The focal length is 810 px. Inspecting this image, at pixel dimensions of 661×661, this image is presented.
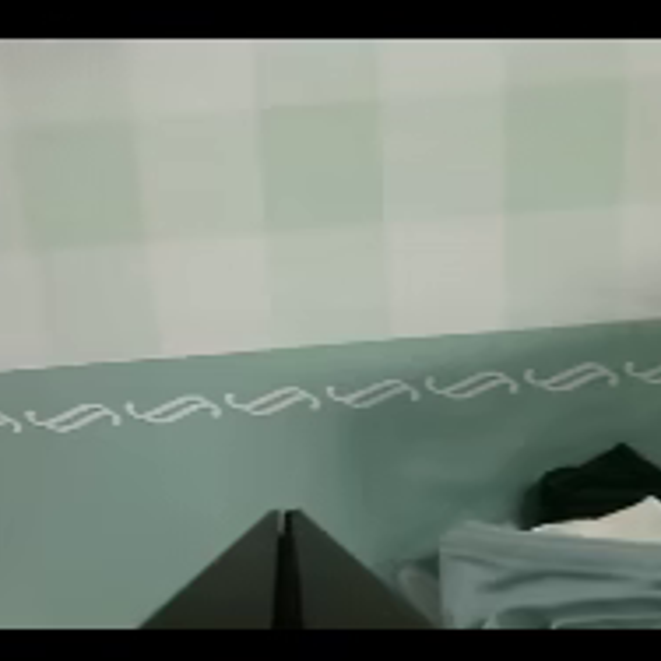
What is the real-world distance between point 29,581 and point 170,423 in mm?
87

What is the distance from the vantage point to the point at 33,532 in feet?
0.995

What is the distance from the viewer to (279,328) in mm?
298

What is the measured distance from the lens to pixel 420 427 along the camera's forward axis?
0.309 m

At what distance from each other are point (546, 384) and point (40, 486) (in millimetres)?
197

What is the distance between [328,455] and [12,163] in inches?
6.14

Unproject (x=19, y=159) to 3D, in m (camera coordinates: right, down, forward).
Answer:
(-0.108, -0.060, 0.278)

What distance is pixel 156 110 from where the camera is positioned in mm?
281

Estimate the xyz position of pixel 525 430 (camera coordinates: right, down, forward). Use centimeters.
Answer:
(7.5, 3.9, 31.3)

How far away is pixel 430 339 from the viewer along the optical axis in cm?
30.5

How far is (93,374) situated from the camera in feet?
0.963

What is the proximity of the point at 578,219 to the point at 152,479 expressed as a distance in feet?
0.608

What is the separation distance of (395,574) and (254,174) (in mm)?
165

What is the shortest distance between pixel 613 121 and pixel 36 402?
0.760 ft

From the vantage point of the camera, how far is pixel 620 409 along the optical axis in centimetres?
31.6

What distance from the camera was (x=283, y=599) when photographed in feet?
0.568

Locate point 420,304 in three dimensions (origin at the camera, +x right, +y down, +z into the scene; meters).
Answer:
(0.033, -0.010, 0.303)

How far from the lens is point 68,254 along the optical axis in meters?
0.286
